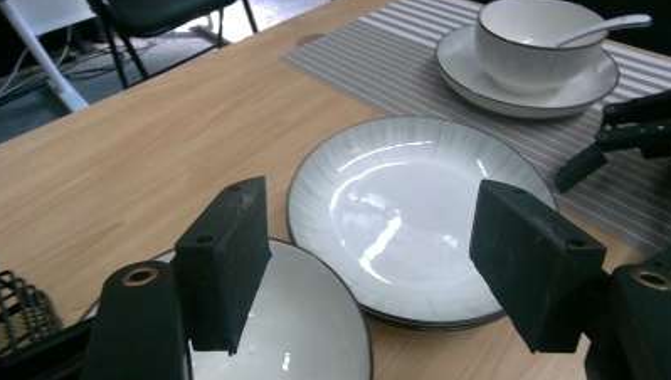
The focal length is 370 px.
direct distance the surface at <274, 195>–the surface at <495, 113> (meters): 0.24
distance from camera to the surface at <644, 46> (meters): 1.06
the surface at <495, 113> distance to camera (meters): 0.37
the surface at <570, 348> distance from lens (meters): 0.07
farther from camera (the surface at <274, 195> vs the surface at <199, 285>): surface at <274, 195>
